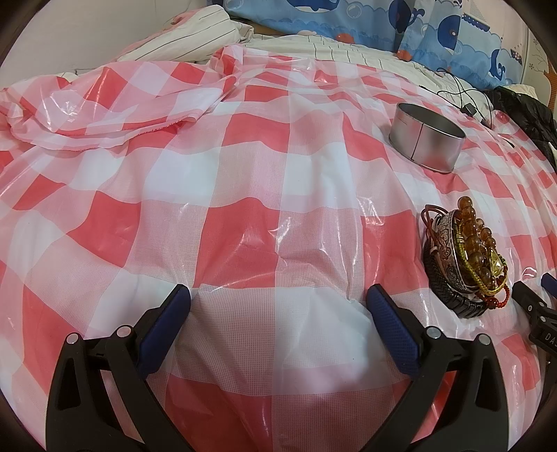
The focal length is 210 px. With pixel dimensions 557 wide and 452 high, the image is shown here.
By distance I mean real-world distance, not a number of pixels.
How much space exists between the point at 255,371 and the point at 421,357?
6.6 cm

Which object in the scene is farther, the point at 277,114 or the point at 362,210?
the point at 277,114

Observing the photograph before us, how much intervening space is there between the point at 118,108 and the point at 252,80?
8.17 inches

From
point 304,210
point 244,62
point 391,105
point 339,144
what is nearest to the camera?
point 304,210

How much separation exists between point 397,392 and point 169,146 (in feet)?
0.761

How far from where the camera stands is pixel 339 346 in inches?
3.26

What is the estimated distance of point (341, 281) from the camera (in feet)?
0.338

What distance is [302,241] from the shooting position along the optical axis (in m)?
0.117

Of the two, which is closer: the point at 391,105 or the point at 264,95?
the point at 264,95

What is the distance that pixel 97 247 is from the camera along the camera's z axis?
0.364 feet

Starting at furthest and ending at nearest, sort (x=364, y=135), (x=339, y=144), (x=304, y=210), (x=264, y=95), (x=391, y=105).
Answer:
(x=391, y=105), (x=264, y=95), (x=364, y=135), (x=339, y=144), (x=304, y=210)

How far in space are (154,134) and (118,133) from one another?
51 millimetres

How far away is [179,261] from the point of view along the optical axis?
11.2 cm

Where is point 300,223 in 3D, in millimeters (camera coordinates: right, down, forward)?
(14, -2, 123)

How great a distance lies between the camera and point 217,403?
0.214 feet

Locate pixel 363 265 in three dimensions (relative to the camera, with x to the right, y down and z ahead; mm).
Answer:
(47, 21, 108)

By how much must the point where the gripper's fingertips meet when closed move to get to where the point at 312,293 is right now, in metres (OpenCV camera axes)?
(0.017, -0.003, -0.031)

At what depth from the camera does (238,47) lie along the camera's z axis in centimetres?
31.8

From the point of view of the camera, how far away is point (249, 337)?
0.281ft

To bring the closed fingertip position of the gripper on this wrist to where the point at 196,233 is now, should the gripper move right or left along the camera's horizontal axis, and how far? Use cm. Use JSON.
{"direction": "left", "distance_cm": 4.8}

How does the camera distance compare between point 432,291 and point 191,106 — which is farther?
point 191,106

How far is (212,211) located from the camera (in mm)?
130

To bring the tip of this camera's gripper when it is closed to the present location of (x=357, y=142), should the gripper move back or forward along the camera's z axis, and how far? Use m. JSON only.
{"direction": "forward", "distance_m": 0.034}

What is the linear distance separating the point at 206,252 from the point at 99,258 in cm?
8.1

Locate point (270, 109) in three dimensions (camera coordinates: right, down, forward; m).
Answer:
(-0.007, -0.125, 0.205)

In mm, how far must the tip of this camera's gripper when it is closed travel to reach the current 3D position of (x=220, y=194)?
67

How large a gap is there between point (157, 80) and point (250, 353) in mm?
366
